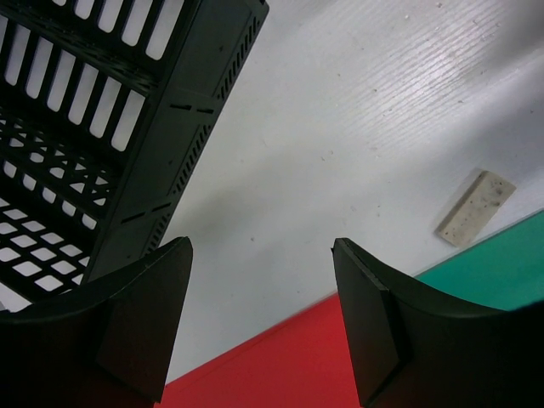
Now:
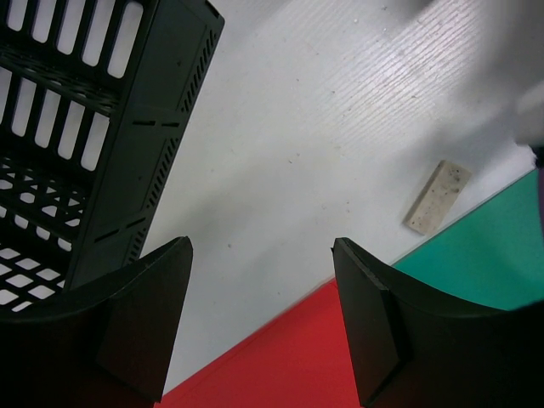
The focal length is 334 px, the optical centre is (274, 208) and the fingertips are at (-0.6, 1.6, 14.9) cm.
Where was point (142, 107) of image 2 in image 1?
[180, 90]
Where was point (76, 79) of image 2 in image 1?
[115, 57]
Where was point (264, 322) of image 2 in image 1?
[280, 319]
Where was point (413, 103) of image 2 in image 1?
[459, 108]
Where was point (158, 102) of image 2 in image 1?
[196, 86]
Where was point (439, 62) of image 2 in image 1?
[492, 67]
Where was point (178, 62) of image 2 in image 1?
[220, 47]
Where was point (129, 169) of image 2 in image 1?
[161, 152]
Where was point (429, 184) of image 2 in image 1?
[467, 195]
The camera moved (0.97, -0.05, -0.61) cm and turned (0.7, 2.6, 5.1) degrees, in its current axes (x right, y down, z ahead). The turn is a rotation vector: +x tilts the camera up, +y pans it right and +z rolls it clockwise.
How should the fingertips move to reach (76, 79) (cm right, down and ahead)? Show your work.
Match in image 1: (115, 57)
Lens distortion: small
With the camera's turn undone = (115, 57) rotated by (-0.7, -2.6, -5.1) degrees = (84, 74)
Parallax in x = 84 − 76 = 8 px, too small to triangulate
Depth ≈ 24.6 cm
Right of the camera ≈ -14.8 cm
Down from the camera ≈ -9.7 cm
Offset = (right, down, depth) − fingertips = (-14.8, -9.7, 24.6) − (-0.6, 1.6, 14.9) = (-14.2, -11.3, 9.7) cm
Is that point where the fingertips would close? no
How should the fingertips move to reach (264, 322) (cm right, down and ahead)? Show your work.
Match in image 1: (280, 319)
Lens distortion: small
With the camera's turn undone = (280, 319) rotated by (-0.7, -2.6, -5.1) degrees = (275, 323)
Parallax in x = 275 − 264 = 11 px
Pixels from centre = 275 − 274 = 1 px
Depth = (focal length × move right − pixels from centre × move ahead) / parallax = (334 × 0.97 − 1 × (-0.61)) / 11 = (323.98 − (-0.61)) / 11 = 324.59 / 11 = 29.5 cm
Right of the camera = (x − centre x) × depth / focal length = (264 − 274) × 29.5 / 334 = -0.9 cm
Down from the camera = (y − centre y) × depth / focal length = (322 − 208) × 29.5 / 334 = 10.1 cm
Offset = (right, down, depth) − fingertips = (-0.9, 10.1, 29.5) − (-0.6, 1.6, 14.9) = (-0.3, 8.5, 14.6) cm
Is that point where the fingertips would close? no
